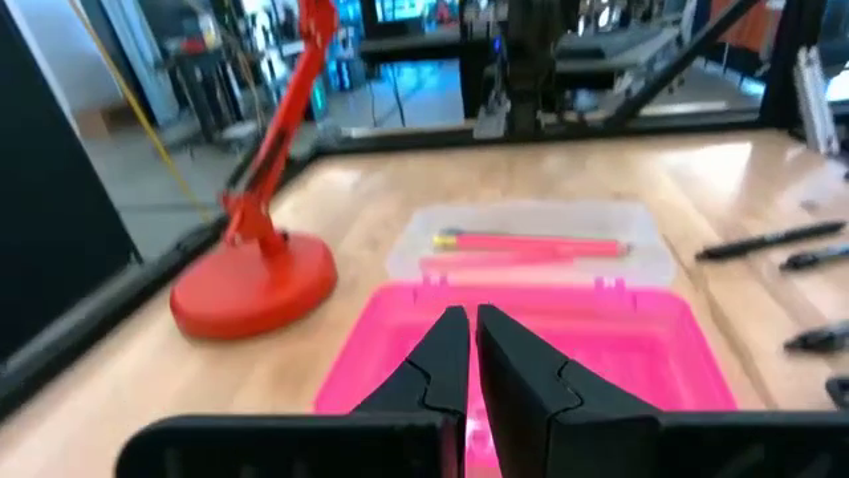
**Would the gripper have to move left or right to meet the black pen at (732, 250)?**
Right.

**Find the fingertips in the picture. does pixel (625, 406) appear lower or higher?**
Lower.

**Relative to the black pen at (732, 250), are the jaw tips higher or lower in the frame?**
Lower.

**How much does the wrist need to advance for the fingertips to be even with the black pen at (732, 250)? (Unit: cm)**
24.5cm.

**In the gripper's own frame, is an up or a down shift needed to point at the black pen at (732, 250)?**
Down.

